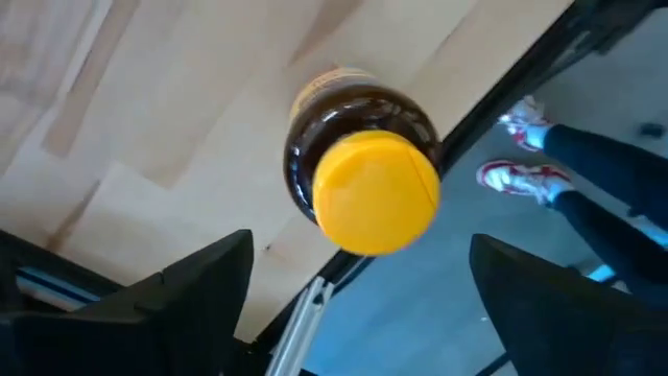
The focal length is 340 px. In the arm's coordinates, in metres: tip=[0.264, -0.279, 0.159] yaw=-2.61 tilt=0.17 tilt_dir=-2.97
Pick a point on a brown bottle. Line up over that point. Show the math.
Brown bottle: at (312, 156)
Where the gripper would land: (356, 224)
Gap right in the image ≈ -0.013 m
Gap up in the image ≈ 0.019 m
Image right, in the arm's axes = (cos(yaw), sin(yaw)) = (cos(-2.61), sin(-2.61)) = (-0.862, -0.507)
Image up, in the arm's axes = (-sin(yaw), cos(yaw)) = (0.507, -0.862)
Move = gap right × image right + gap up × image up = -0.013 × (-0.862, -0.507) + 0.019 × (0.507, -0.862) = (0.021, -0.010) m
Goal = tip + move = (0.264, -0.279) + (0.021, -0.010) = (0.285, -0.289) m
Length of the move = √(0.021² + (-0.010)²) = 0.023 m
Already lined up (within 0.02 m)? 0.023 ≥ 0.02, so no
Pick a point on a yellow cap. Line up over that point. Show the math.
Yellow cap: at (377, 193)
Where the gripper would land: (356, 224)
Gap right in the image ≈ 0.008 m
Gap up in the image ≈ 0.012 m
Image right, in the arm's axes = (cos(yaw), sin(yaw)) = (cos(-2.61), sin(-2.61)) = (-0.862, -0.507)
Image up, in the arm's axes = (-sin(yaw), cos(yaw)) = (0.507, -0.862)
Move = gap right × image right + gap up × image up = 0.008 × (-0.862, -0.507) + 0.012 × (0.507, -0.862) = (-0.001, -0.014) m
Goal = tip + move = (0.264, -0.279) + (-0.001, -0.014) = (0.263, -0.293) m
Length of the move = √((-0.001)² + (-0.014)²) = 0.014 m
Already lined up (within 0.02 m)? 0.014 < 0.02, so yes
